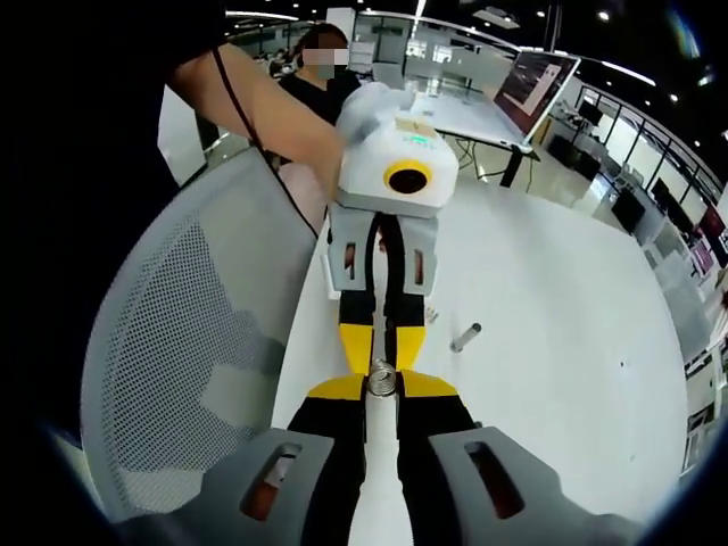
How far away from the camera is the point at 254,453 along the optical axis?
0.04 metres

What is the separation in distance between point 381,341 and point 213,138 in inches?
123.94

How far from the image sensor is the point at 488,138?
1.231 feet

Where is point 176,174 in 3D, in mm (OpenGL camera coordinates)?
(-1813, 875, -1534)

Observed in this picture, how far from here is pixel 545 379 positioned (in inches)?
9.54

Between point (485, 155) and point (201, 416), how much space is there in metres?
3.01

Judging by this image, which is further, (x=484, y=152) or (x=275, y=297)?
(x=484, y=152)

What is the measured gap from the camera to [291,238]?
31.2cm

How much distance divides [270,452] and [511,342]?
31.7 centimetres

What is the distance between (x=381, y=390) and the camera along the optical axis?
0.379 ft

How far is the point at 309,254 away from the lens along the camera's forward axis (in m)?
0.35

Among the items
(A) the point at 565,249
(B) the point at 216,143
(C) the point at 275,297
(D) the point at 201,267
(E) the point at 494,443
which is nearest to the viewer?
(E) the point at 494,443

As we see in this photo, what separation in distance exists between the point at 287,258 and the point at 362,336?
0.641 ft

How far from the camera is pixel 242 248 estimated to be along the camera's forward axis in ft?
0.76

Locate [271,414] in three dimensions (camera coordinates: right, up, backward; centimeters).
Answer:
(-12.5, -17.7, -23.7)

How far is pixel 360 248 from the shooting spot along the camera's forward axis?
0.517ft

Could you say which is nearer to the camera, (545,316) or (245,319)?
(245,319)

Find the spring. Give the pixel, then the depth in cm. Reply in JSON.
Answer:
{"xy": [381, 379], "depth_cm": 11.8}
